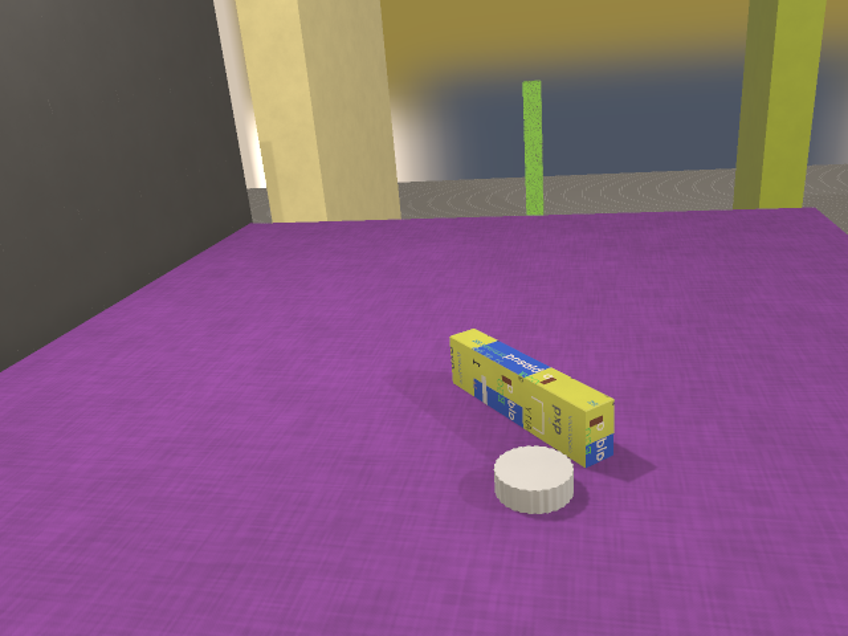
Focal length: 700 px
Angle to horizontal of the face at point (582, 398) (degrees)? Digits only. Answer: 0
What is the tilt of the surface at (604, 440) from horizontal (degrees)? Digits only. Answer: 90
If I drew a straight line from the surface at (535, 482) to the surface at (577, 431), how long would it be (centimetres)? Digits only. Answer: 5.8
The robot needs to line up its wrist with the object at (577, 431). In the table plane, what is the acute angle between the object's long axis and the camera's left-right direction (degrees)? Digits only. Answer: 59
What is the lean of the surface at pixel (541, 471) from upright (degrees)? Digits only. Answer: 90
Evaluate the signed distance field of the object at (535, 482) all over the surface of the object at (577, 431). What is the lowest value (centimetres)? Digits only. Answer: 1.7
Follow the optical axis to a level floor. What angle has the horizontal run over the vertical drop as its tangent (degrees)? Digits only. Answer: 68
